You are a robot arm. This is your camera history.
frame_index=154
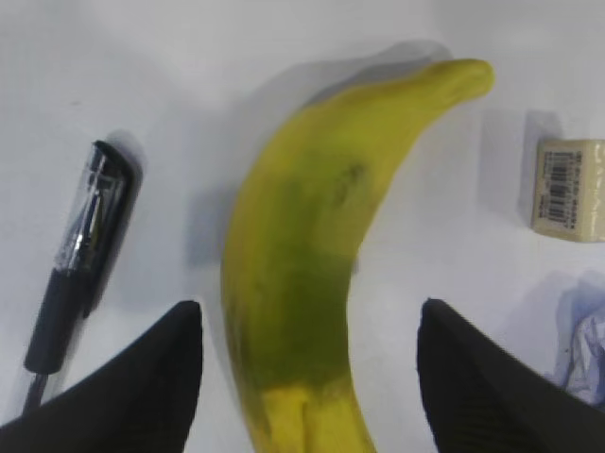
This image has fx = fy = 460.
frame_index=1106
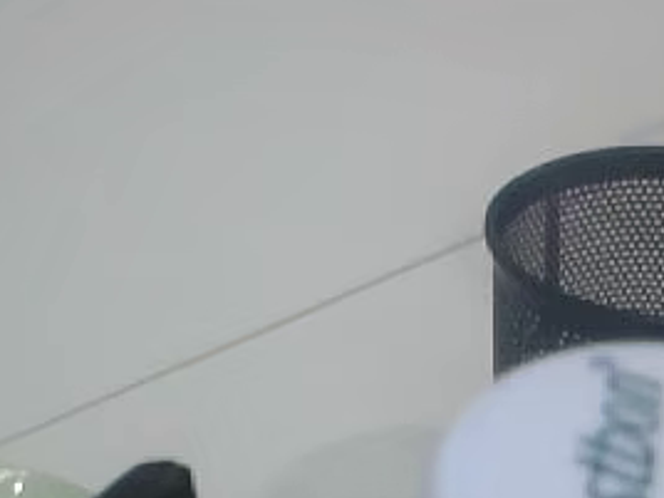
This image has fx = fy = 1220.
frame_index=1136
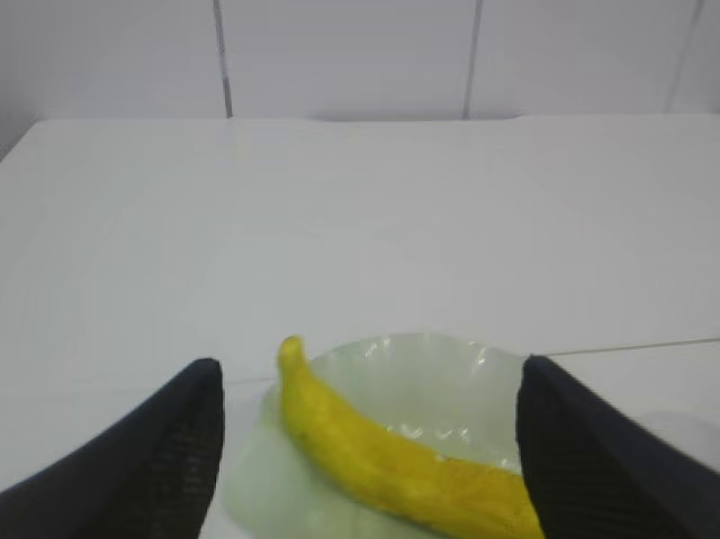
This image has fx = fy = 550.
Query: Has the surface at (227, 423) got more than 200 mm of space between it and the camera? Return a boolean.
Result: True
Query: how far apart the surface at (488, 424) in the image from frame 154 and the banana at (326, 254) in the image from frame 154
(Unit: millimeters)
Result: 49 mm
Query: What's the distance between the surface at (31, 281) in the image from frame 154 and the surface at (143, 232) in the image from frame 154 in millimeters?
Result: 34 mm
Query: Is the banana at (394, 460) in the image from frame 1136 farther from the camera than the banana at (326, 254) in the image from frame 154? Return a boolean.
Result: True
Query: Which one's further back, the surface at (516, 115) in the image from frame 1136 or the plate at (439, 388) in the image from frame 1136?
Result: The surface at (516, 115) in the image from frame 1136
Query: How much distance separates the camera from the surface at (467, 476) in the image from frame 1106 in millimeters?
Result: 84 mm
